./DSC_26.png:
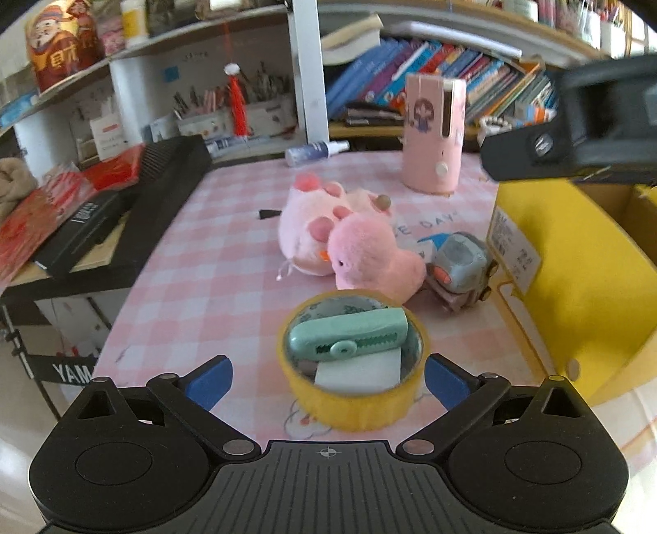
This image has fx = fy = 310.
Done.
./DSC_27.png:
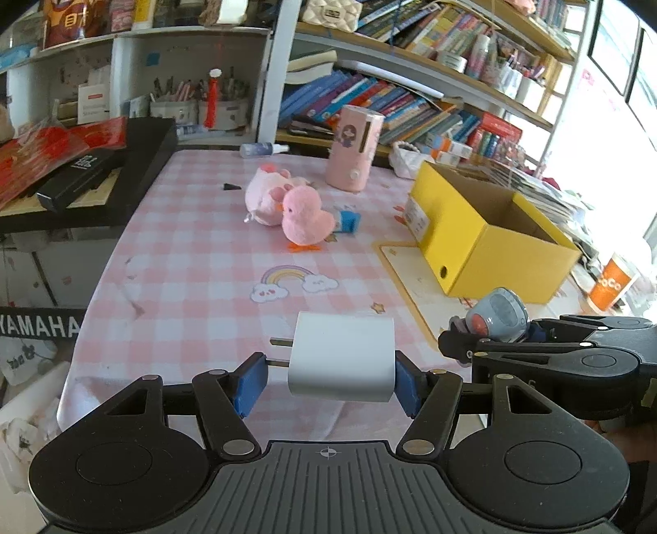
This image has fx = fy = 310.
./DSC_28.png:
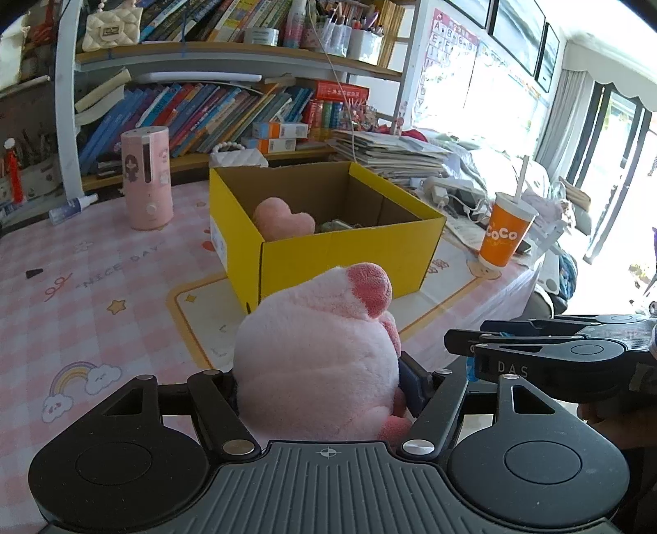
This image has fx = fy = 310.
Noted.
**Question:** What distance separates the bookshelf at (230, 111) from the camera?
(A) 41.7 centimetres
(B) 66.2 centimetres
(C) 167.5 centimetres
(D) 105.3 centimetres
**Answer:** B

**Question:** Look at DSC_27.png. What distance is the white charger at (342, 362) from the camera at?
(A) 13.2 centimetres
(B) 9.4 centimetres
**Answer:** A

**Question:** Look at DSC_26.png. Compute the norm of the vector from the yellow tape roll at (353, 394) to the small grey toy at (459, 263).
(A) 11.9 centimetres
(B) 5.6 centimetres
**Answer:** A

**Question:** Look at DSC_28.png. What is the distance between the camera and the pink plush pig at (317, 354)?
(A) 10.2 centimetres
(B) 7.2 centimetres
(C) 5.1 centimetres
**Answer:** A

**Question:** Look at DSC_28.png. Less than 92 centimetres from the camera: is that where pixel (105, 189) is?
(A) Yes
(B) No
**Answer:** A

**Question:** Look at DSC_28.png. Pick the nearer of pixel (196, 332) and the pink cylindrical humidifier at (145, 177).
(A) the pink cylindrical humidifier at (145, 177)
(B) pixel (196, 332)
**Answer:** B

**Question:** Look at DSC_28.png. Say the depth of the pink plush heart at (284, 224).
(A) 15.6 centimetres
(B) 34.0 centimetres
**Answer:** B

